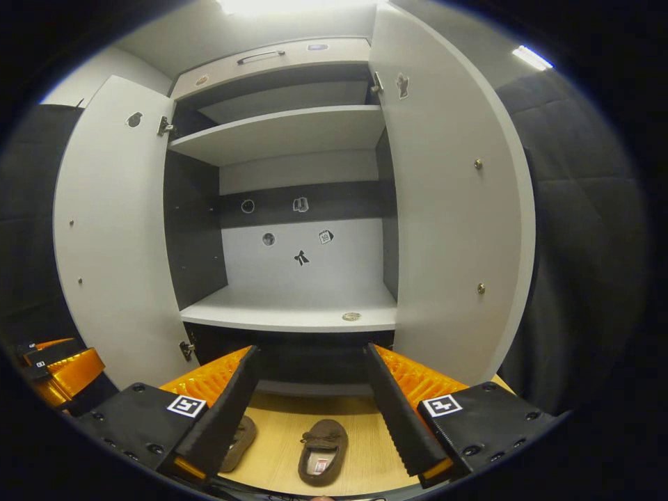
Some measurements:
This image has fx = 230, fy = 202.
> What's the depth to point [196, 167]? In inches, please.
19.5 inches
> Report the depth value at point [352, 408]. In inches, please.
16.9 inches
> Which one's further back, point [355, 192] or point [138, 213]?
point [355, 192]
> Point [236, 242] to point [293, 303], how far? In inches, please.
12.7 inches
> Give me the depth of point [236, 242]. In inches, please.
25.9 inches
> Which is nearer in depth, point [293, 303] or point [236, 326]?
point [236, 326]
